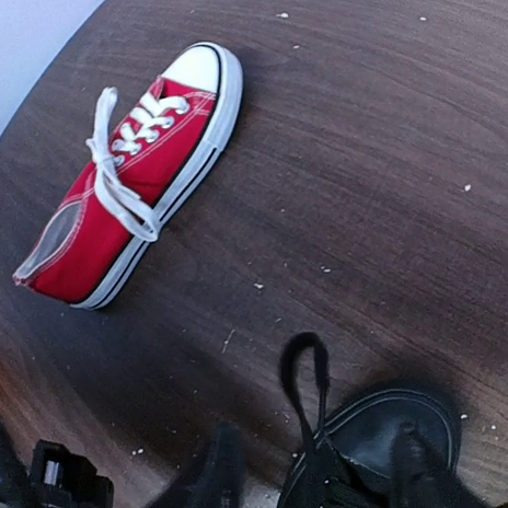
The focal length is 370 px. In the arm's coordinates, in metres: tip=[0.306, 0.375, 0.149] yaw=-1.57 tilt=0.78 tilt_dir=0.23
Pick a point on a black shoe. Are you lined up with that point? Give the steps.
Black shoe: pixel (362, 423)
Going straight down, the gripper lands at: (356, 407)
Error right in the picture: about 0.004 m
Error up in the picture: about -0.009 m
Picture right, in the arm's axes = (cos(yaw), sin(yaw)) = (cos(-1.57), sin(-1.57)) = (0.001, -1.000)
Picture up, in the arm's axes = (-sin(yaw), cos(yaw)) = (1.000, 0.001)
Move = error right * picture right + error up * picture up = 0.004 * (0.001, -1.000) + (-0.009) * (1.000, 0.001) = (-0.009, -0.004) m
Goal = tip + move = (0.306, 0.375) + (-0.009, -0.004) = (0.297, 0.371) m
Distance to move = sqrt((-0.009)^2 + (-0.004)^2) = 0.010 m
Lined up (within 0.02 m)? 0.010 < 0.02, so yes
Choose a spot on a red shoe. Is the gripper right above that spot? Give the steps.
Red shoe: pixel (148, 165)
Going straight down, the gripper lands at: (356, 407)
Error right in the picture: about -0.137 m
Error up in the picture: about 0.158 m
Picture right, in the arm's axes = (cos(yaw), sin(yaw)) = (cos(-1.57), sin(-1.57)) = (0.001, -1.000)
Picture up, in the arm's axes = (-sin(yaw), cos(yaw)) = (1.000, 0.001)
Move = error right * picture right + error up * picture up = -0.137 * (0.001, -1.000) + 0.158 * (1.000, 0.001) = (0.158, 0.137) m
Goal = tip + move = (0.306, 0.375) + (0.158, 0.137) = (0.464, 0.512) m
Distance to move = sqrt(0.158^2 + 0.137^2) = 0.209 m
Lined up (within 0.02 m)? 0.209 >= 0.02, so no
